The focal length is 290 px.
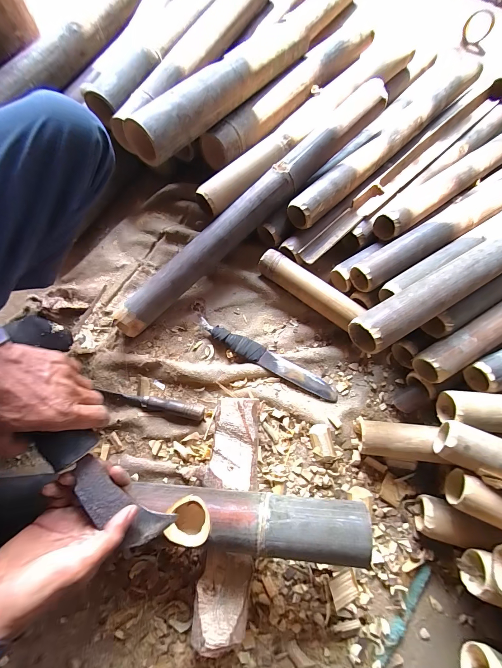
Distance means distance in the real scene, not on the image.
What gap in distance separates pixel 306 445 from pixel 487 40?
3.896 ft

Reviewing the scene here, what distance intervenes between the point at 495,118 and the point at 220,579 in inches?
41.30

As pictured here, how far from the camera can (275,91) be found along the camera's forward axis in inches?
23.47

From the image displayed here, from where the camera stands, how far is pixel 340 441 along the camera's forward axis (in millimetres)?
499

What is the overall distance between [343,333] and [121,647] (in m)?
0.599

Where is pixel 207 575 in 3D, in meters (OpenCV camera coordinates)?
(-0.060, 0.335, 0.400)

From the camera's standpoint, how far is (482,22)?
780 mm

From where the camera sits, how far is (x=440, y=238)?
1.680ft

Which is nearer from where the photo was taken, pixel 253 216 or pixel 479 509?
pixel 479 509

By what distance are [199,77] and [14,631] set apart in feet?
2.442

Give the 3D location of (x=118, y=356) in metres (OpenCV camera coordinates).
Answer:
(-0.239, 0.040, 0.521)

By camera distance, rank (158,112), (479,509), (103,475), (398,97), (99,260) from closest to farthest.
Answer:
1. (103,475)
2. (479,509)
3. (158,112)
4. (99,260)
5. (398,97)

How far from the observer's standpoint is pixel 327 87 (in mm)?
666

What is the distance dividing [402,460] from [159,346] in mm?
467

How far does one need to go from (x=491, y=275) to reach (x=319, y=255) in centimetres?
27.0

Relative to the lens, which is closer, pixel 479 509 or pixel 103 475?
pixel 103 475

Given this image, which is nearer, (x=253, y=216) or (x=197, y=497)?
(x=197, y=497)

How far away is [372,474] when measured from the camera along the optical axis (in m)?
0.487

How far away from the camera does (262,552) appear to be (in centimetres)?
35.3

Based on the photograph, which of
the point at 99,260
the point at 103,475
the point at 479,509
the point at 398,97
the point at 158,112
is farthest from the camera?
the point at 398,97

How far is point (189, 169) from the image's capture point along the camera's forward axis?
63.3 centimetres

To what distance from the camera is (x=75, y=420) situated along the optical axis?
0.301 meters

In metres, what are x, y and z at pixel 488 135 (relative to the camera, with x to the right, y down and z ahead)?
(0.536, -0.448, 0.649)
